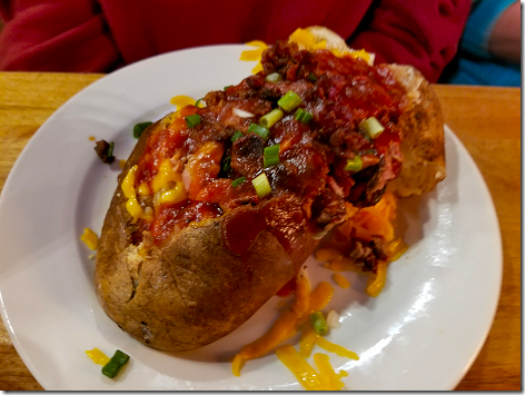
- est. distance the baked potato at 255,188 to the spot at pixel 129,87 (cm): 12.4
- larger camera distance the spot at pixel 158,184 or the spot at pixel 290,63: spot at pixel 290,63
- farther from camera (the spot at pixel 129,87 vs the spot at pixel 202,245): spot at pixel 129,87
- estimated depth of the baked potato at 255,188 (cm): 19.2
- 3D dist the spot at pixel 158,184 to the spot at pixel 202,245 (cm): 3.4
